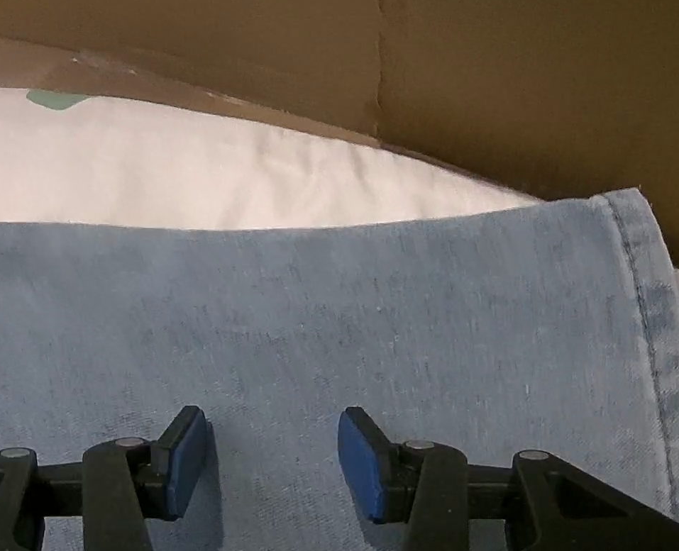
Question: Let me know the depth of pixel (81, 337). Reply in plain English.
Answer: Pixel (81, 337) sits 170 millimeters from the camera.

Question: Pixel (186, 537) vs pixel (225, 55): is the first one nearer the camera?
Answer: yes

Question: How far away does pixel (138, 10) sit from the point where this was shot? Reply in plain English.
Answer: The camera is separated from pixel (138, 10) by 257 millimeters.

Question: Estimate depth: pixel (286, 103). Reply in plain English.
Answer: Seen from the camera, pixel (286, 103) lies at a depth of 267 millimeters.

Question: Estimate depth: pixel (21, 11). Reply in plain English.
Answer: Looking through the camera, pixel (21, 11) is about 290 millimeters away.

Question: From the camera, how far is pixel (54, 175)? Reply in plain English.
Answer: The distance from the camera to pixel (54, 175) is 219 millimeters.

